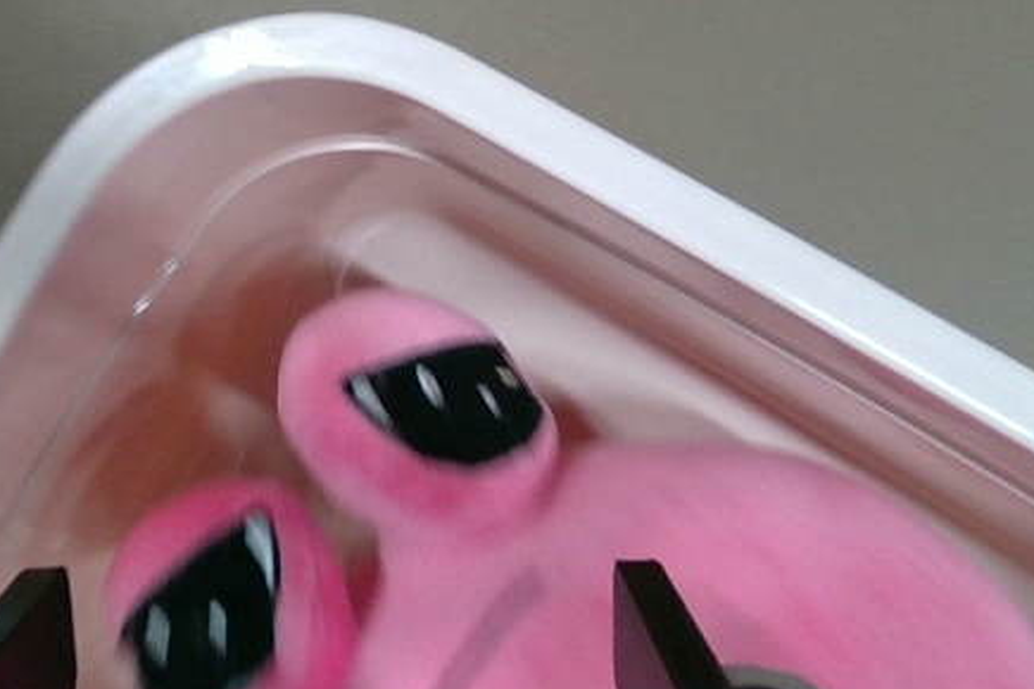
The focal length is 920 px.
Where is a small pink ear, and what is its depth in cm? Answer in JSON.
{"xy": [376, 336], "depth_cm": 22.7}
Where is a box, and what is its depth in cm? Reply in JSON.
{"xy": [286, 160], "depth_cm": 22.0}
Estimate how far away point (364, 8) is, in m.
0.318
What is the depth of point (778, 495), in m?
0.214
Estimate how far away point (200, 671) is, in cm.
21.0
